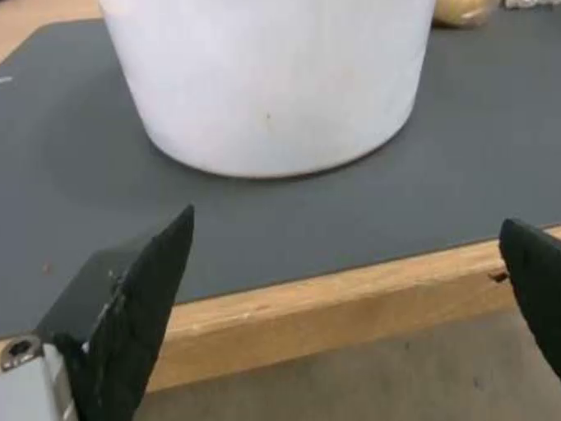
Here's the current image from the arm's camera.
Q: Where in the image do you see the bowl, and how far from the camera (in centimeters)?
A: <265, 58>, 17.6 cm
